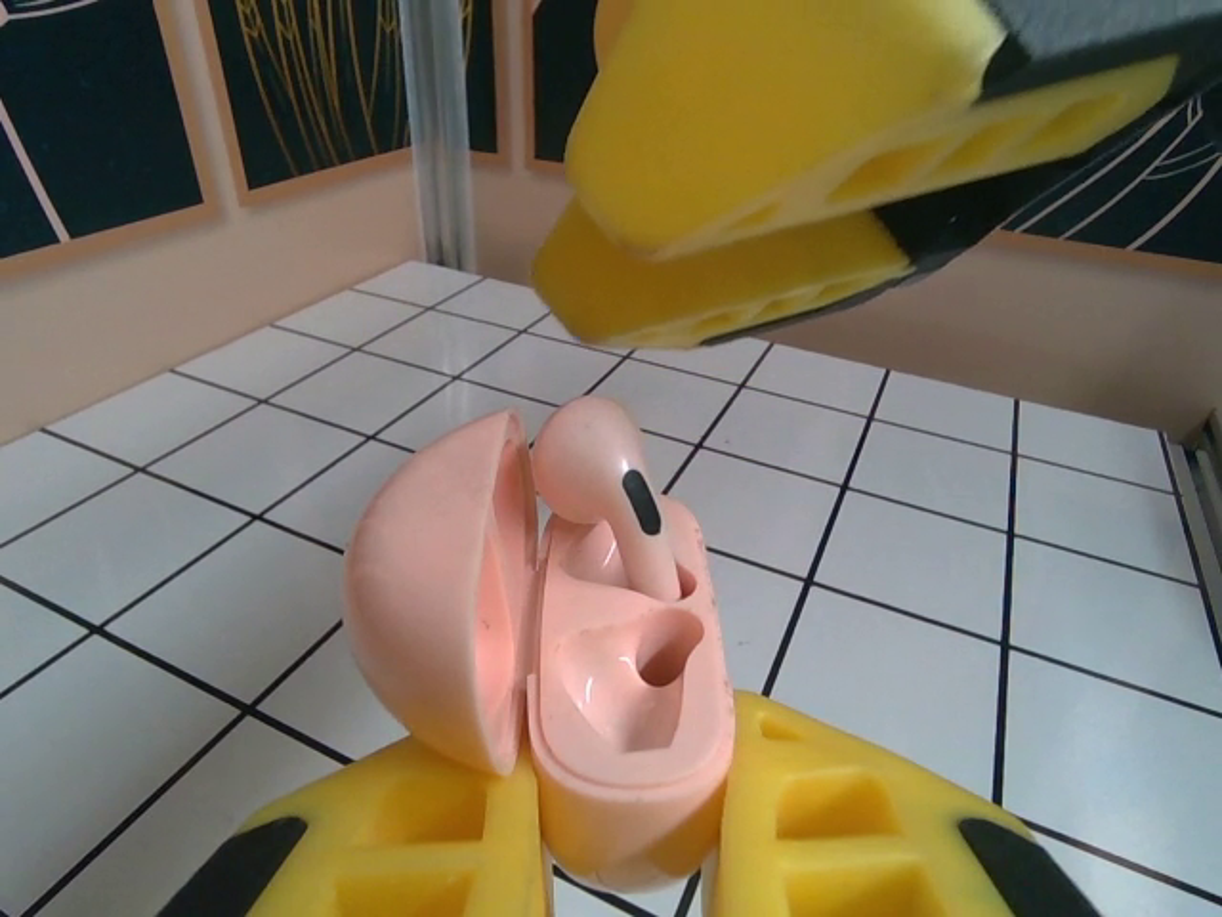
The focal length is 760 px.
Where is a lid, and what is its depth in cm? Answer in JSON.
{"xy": [443, 553], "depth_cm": 6.7}
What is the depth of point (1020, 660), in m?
0.369
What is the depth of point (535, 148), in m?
0.749
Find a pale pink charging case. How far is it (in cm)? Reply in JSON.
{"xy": [468, 635], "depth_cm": 6.3}
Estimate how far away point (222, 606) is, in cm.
37.8
